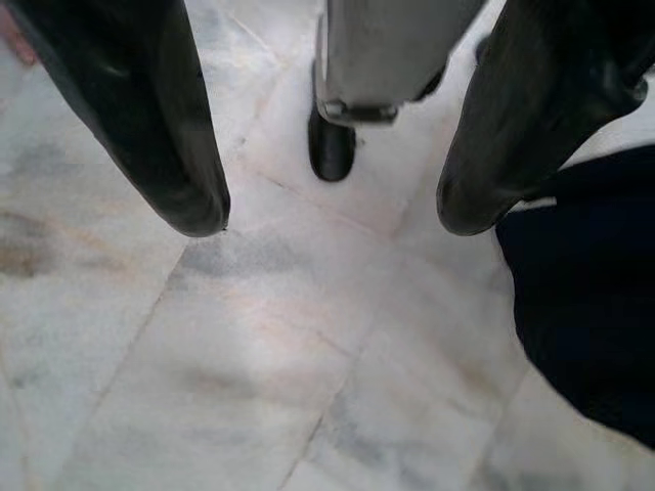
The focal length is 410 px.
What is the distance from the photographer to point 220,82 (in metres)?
0.61

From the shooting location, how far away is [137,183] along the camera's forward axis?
0.07 meters

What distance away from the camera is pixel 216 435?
0.65 metres

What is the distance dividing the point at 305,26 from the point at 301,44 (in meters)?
0.03

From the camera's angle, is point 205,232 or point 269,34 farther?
point 269,34

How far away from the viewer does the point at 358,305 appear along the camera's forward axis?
65.7 centimetres

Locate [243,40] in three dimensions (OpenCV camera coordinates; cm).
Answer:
(-12.7, -31.5, 61.0)

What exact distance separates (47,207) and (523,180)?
0.72 meters

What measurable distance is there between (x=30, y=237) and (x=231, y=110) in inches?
14.32

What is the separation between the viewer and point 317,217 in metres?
0.64

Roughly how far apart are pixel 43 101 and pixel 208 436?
57.2 centimetres

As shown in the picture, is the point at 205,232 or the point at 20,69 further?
the point at 20,69

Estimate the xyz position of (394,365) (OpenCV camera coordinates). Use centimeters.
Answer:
(10.7, 18.4, 66.5)

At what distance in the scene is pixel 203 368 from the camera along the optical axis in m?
0.64

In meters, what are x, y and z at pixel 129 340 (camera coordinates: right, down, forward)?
(-0.307, 0.136, 0.633)

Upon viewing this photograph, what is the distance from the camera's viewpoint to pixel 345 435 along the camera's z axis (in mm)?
664

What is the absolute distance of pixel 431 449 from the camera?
678mm

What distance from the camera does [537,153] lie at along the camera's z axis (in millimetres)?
70

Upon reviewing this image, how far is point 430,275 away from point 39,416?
0.65 metres

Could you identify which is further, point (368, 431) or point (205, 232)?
point (368, 431)

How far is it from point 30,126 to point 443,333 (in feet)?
2.35
